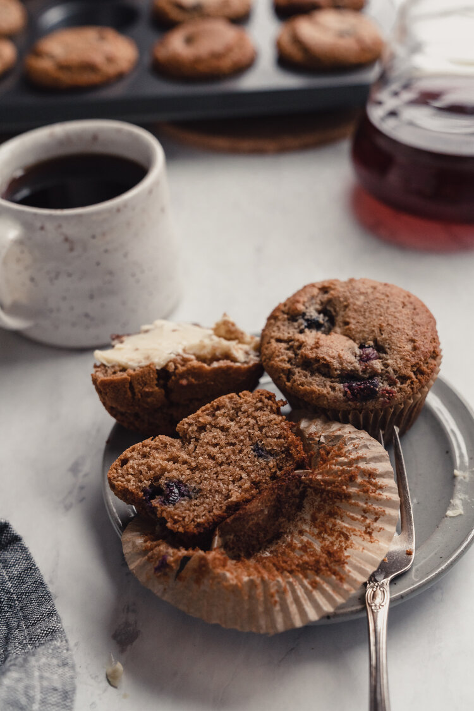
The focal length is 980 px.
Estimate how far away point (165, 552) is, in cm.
36.3
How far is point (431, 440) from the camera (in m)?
0.42
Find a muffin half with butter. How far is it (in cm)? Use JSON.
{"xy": [173, 373], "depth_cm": 41.8}
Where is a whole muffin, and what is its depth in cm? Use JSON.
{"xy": [354, 352], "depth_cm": 41.4}
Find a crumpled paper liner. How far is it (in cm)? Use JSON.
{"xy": [297, 553], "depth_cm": 36.4}
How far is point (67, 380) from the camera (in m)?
0.49
